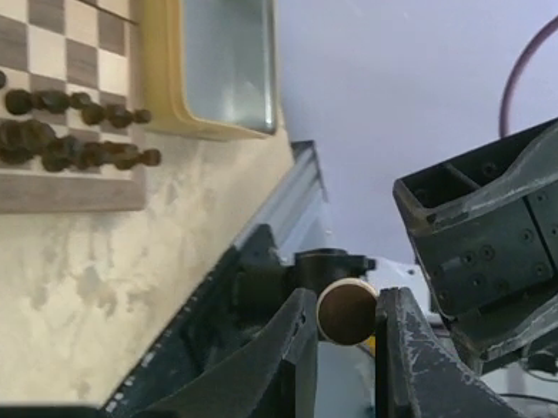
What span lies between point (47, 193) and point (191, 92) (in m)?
0.231

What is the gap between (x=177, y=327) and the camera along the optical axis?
0.575 m

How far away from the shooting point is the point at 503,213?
24.0 cm

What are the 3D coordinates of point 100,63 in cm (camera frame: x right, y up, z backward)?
(-12.4, 10.4, -46.2)

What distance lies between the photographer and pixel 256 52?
0.673 m

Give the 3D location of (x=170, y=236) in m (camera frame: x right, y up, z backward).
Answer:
(-0.094, -0.024, -0.578)

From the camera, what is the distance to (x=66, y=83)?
1.414 feet

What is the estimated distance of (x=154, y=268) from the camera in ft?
1.823

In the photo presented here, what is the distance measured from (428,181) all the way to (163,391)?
15.10 inches

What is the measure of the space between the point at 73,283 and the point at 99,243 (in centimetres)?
3.7

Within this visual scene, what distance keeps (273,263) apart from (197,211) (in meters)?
0.150

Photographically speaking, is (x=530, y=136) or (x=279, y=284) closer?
(x=530, y=136)

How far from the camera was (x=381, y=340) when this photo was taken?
0.104m

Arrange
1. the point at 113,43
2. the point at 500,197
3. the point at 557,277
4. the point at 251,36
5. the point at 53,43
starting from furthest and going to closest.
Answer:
1. the point at 251,36
2. the point at 113,43
3. the point at 53,43
4. the point at 557,277
5. the point at 500,197

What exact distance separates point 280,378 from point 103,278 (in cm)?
42.5

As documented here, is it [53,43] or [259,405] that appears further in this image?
[53,43]

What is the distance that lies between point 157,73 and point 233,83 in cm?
18.7

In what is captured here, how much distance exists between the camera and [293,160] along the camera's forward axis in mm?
857

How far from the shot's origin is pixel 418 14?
2.413ft

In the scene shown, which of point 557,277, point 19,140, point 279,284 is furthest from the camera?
point 279,284

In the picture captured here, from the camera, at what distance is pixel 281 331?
0.112 meters

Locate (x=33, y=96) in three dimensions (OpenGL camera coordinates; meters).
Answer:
(-0.139, 0.066, -0.384)

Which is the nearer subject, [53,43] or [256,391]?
[256,391]
